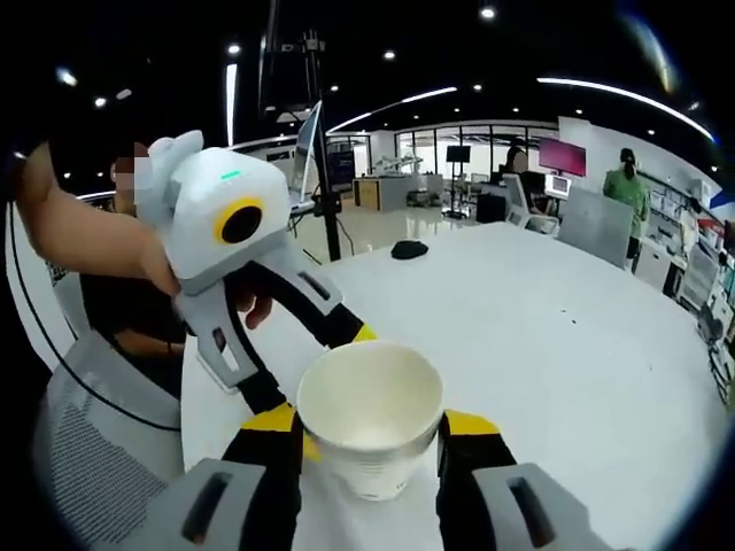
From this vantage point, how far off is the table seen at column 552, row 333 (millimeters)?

Approximately 310 mm

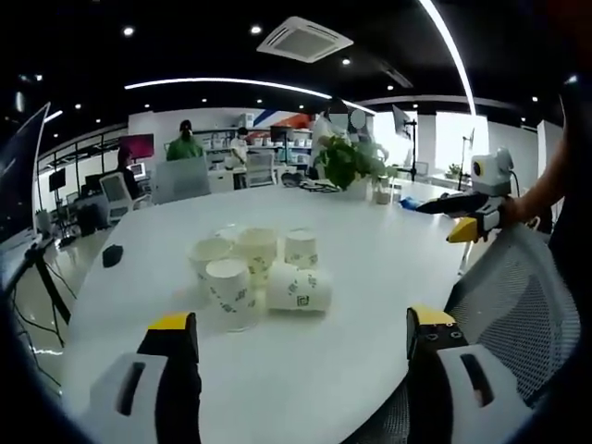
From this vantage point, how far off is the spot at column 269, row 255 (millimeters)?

Approximately 299 mm

